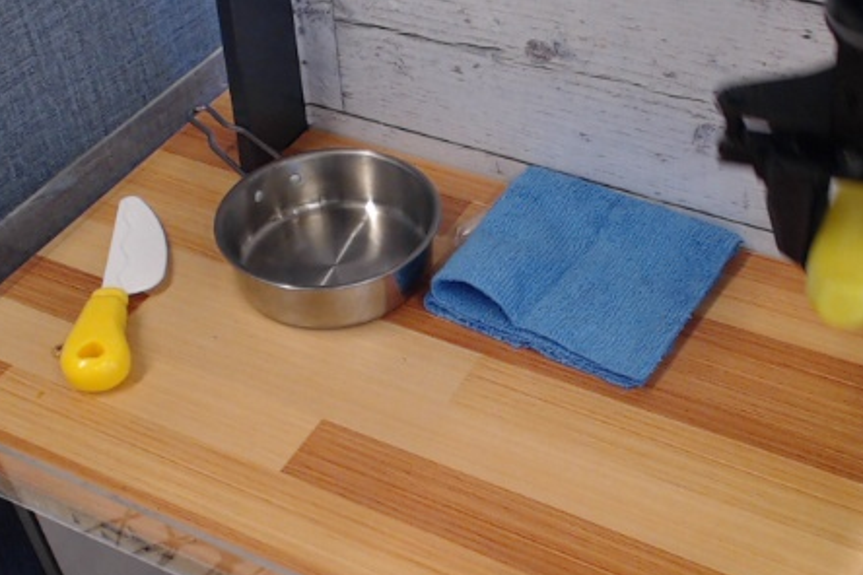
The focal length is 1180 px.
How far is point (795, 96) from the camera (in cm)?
37.2
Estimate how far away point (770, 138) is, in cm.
38.8
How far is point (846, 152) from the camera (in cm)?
37.9
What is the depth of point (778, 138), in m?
0.379
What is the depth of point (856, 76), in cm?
34.0
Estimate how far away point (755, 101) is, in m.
0.374
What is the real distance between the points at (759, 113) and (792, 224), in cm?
4.5
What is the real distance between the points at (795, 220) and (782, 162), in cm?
2.6
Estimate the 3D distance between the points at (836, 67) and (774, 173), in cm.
4.7
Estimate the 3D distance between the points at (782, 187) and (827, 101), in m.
0.030
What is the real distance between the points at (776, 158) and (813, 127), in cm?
1.8
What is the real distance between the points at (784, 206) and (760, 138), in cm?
2.4
